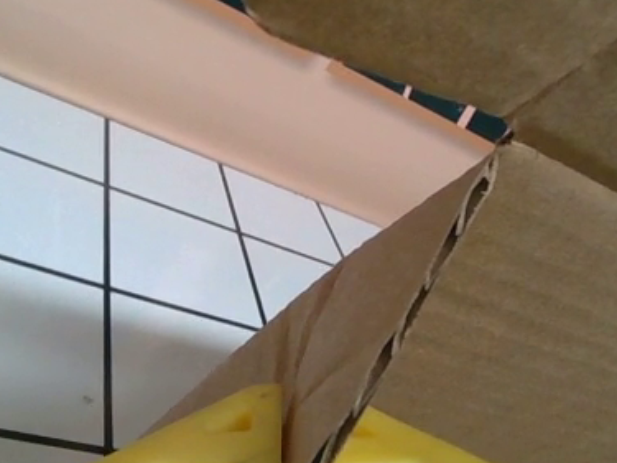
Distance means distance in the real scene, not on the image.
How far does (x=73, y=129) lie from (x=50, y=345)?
0.209 meters

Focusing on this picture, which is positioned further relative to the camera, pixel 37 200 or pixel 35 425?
pixel 37 200

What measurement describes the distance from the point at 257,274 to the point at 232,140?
178mm

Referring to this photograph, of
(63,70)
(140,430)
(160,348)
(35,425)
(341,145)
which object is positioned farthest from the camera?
(341,145)

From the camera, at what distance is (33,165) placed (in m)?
0.387

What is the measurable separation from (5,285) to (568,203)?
0.898 feet

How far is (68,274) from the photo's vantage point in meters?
0.329

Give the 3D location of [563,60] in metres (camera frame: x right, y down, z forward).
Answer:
(0.026, -0.017, 0.066)

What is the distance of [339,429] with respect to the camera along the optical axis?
0.068 m

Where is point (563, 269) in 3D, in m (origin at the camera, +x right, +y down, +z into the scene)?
(0.040, 0.006, 0.105)

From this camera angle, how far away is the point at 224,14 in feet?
1.673

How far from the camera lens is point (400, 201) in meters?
0.665

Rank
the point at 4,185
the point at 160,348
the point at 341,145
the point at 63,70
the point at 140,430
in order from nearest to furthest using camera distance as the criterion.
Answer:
the point at 140,430
the point at 160,348
the point at 4,185
the point at 63,70
the point at 341,145

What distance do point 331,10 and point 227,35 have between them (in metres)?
0.492

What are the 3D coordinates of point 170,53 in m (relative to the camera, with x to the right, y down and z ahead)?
(-0.112, -0.144, 0.515)

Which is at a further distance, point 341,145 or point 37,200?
point 341,145

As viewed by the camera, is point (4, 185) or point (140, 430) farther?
point (4, 185)

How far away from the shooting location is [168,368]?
31.7 centimetres

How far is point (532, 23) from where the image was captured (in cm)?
6.0

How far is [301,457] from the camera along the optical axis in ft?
0.229

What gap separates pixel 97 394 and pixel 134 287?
80 millimetres

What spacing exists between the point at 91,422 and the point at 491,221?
0.732 feet

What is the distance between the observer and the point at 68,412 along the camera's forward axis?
0.264 metres
